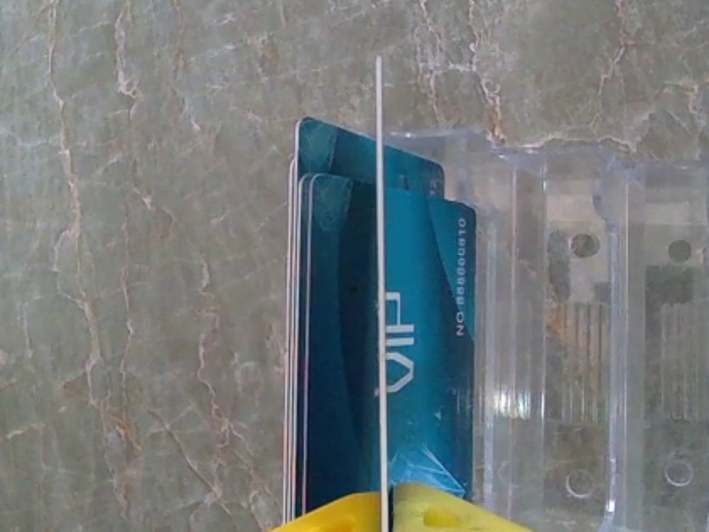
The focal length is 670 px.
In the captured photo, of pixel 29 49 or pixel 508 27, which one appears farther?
pixel 29 49

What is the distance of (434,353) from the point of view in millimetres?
142

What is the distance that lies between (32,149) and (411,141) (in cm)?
18.4

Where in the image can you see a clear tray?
(671, 360)

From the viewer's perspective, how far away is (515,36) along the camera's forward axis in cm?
22.5

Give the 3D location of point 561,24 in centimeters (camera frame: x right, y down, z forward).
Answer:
(6.9, -8.1, 21.9)

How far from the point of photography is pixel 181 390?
273mm

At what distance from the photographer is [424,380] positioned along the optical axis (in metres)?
0.139

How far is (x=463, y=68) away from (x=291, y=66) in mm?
69

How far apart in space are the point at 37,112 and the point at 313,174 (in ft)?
0.789

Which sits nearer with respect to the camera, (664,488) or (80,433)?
(664,488)

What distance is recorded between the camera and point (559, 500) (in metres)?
0.207

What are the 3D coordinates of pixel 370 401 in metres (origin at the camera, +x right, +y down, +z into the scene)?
(0.003, 0.025, 0.124)

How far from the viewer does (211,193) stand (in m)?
0.272

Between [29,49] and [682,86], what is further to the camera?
[29,49]

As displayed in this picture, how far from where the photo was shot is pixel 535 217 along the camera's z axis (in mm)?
219

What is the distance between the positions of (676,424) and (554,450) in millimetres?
38

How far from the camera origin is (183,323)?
0.274 metres
